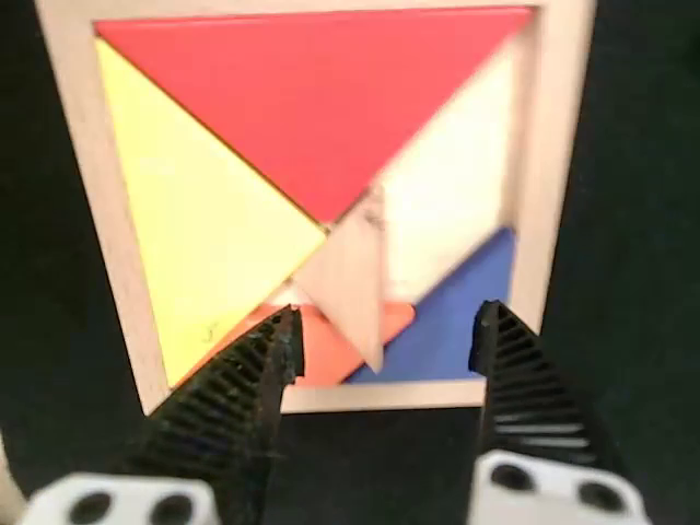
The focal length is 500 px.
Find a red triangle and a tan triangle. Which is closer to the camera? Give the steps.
Red triangle: at (317, 95), depth ≈ 11.8 cm
Tan triangle: at (341, 278), depth ≈ 14.2 cm
Compare the depths: 11.8 < 14.2
Closer to the camera: red triangle
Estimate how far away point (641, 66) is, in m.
0.13
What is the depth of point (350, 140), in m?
0.12
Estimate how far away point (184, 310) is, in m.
0.14
